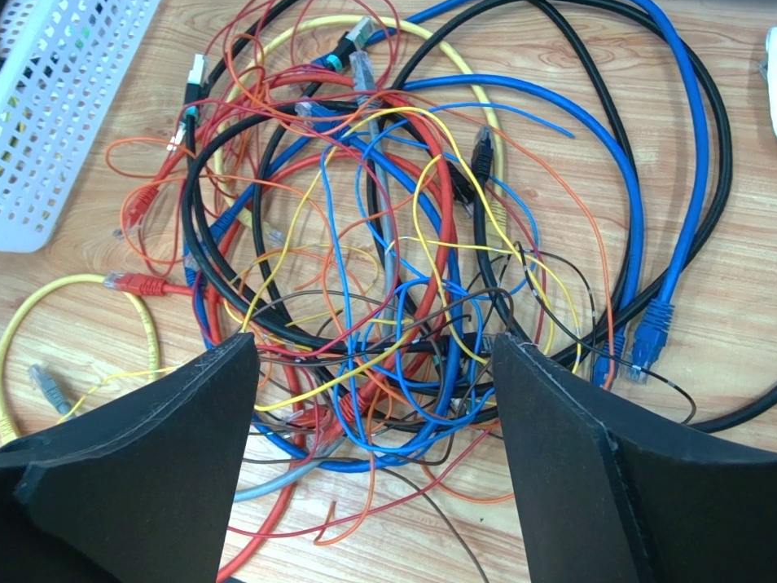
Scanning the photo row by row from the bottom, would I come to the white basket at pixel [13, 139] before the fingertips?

No

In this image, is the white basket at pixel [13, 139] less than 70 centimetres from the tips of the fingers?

Yes

